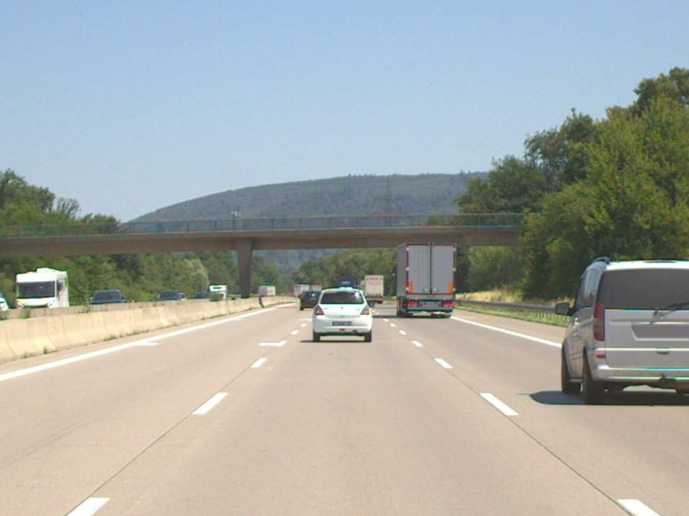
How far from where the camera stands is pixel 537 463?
21.5m

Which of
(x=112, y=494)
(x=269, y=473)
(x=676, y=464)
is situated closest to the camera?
(x=112, y=494)

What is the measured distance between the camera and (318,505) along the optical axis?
17403 mm

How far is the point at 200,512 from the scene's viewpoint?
54.9ft

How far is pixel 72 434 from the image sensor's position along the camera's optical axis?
84.5 ft

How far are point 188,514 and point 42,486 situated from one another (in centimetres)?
249

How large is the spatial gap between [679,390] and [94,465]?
39.0 ft

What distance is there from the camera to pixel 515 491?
60.6 feet

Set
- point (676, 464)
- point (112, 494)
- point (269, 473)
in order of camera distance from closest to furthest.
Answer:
point (112, 494), point (269, 473), point (676, 464)

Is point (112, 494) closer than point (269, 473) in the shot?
Yes

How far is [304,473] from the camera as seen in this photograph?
2017 centimetres

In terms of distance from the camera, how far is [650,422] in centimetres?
2795

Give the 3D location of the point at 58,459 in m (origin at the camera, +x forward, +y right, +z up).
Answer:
(21.85, -2.53, -1.77)

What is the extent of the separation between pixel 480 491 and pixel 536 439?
6.36m

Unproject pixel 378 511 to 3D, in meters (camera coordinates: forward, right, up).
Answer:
(16.91, 0.23, -1.73)

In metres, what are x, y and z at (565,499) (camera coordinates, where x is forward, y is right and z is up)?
(17.90, 1.60, -1.74)

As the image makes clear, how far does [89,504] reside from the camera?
57.3ft

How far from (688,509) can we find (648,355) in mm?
13538

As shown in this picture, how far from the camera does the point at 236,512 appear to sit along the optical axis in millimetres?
16861

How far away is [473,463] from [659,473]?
1783 millimetres

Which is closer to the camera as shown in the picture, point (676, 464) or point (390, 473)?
point (390, 473)

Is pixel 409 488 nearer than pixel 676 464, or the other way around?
pixel 409 488

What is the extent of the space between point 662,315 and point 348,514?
14.4 metres
